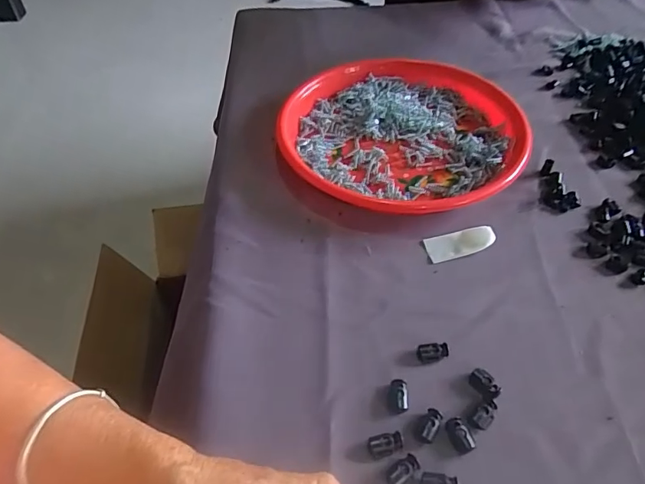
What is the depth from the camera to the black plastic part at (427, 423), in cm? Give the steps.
Edges: (436, 409), (420, 441)
Actual size across the line of sight ~ 2.3 cm
Size in the image = sqrt((436 - 420)**2 + (441 - 409)**2) = 36 px
Focal length ~ 480 px
Depth = focal length * actual size / size in the image = 480 * 2.3 / 36 = 30.7 cm
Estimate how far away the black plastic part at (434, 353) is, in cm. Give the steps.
Edges: (416, 354), (449, 350)
Actual size across the line of sight ~ 2.3 cm
Size in the image = sqrt((449 - 416)**2 + (354 - 350)**2) = 33 px
Depth = focal length * actual size / size in the image = 480 * 2.3 / 33 = 33.5 cm
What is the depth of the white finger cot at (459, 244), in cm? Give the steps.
Edges: (426, 252), (495, 235)
Actual size across the line of sight ~ 5.9 cm
Size in the image = sqrt((495 - 426)**2 + (252 - 235)**2) = 71 px
Depth = focal length * actual size / size in the image = 480 * 5.9 / 71 = 39.9 cm
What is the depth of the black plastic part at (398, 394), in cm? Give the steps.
Edges: (397, 378), (398, 413)
Actual size across the line of sight ~ 2.3 cm
Size in the image = sqrt((398 - 397)**2 + (413 - 378)**2) = 35 px
Depth = focal length * actual size / size in the image = 480 * 2.3 / 35 = 31.5 cm
